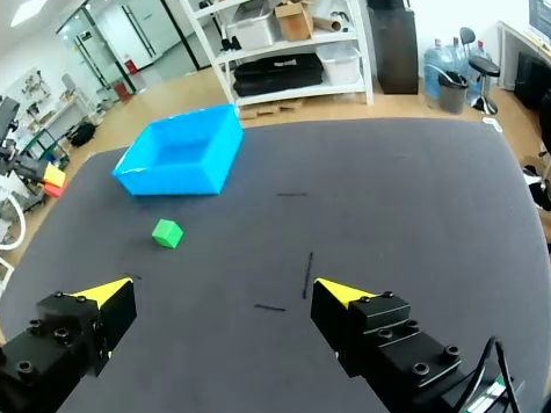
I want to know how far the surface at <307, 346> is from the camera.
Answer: 22cm
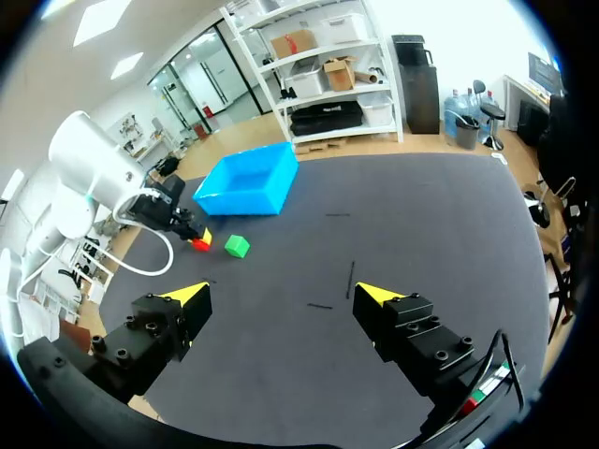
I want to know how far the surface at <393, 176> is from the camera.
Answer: 35cm
